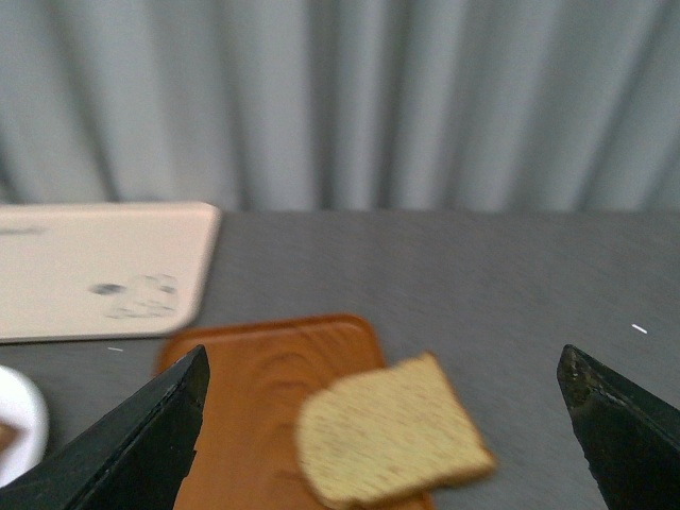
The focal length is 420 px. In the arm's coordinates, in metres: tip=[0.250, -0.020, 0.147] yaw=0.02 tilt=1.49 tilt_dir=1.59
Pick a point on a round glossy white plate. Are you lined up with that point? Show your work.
Round glossy white plate: pixel (22, 404)
Where the gripper would land, going straight down: below the picture
Offset right in the picture ~ -0.260 m
Offset up in the picture ~ 0.142 m
Picture right, in the arm's axes = (cos(yaw), sin(yaw)) = (cos(0.02), sin(0.02)) = (1.000, 0.020)
Picture up, in the arm's axes = (-sin(yaw), cos(yaw)) = (-0.020, 1.000)
Move = offset right * picture right + offset up * picture up = -0.260 * (1.000, 0.020) + 0.142 * (-0.020, 1.000) = (-0.263, 0.137) m
Goal = tip + move = (0.250, -0.020) + (-0.263, 0.137) = (-0.013, 0.117) m
Length of the move = sqrt((-0.263)**2 + 0.137**2) = 0.297 m
Lined up (within 0.02 m)? 0.297 >= 0.02, so no
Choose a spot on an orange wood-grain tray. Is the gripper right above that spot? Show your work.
Orange wood-grain tray: pixel (268, 366)
Where the gripper would land, going straight down: below the picture
Offset right in the picture ~ -0.074 m
Offset up in the picture ~ 0.214 m
Picture right, in the arm's axes = (cos(yaw), sin(yaw)) = (cos(0.02), sin(0.02)) = (1.000, 0.020)
Picture up, in the arm's axes = (-sin(yaw), cos(yaw)) = (-0.020, 1.000)
Move = offset right * picture right + offset up * picture up = -0.074 * (1.000, 0.020) + 0.214 * (-0.020, 1.000) = (-0.078, 0.213) m
Goal = tip + move = (0.250, -0.020) + (-0.078, 0.213) = (0.172, 0.193) m
Length of the move = sqrt((-0.078)**2 + 0.213**2) = 0.227 m
Lined up (within 0.02 m)? 0.227 >= 0.02, so no
